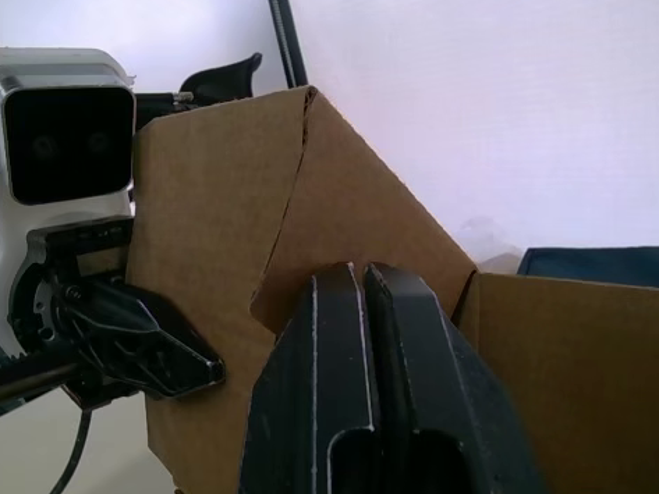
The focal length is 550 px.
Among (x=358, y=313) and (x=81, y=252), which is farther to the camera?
(x=81, y=252)

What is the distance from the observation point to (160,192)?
0.17 m

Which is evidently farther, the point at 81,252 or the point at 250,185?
the point at 81,252

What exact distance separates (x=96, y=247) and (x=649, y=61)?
0.64m

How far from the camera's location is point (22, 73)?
16.1 cm

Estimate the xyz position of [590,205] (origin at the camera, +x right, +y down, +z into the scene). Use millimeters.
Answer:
(336, -54, 711)

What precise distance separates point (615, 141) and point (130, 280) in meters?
0.64

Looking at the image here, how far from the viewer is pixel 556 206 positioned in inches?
29.21

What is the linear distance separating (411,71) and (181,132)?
2.355 feet

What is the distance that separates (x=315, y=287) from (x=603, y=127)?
68.7 cm

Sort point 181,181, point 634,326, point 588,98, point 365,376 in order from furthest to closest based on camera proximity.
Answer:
point 588,98, point 181,181, point 634,326, point 365,376

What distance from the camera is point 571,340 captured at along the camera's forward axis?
0.354 ft

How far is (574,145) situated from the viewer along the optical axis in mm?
696

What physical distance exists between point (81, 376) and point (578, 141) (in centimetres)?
67.0

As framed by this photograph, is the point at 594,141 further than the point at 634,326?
Yes

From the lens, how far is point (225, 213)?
0.407ft

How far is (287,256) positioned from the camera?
0.336ft

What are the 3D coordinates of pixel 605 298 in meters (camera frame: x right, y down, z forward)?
(0.051, 0.010, 0.102)

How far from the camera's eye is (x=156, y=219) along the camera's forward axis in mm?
171

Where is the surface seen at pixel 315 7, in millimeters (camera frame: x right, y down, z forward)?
(-23, -382, 876)

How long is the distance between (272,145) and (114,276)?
4.41 inches

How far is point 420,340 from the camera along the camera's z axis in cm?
7.0

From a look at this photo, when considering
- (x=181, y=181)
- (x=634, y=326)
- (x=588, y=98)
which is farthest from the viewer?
(x=588, y=98)
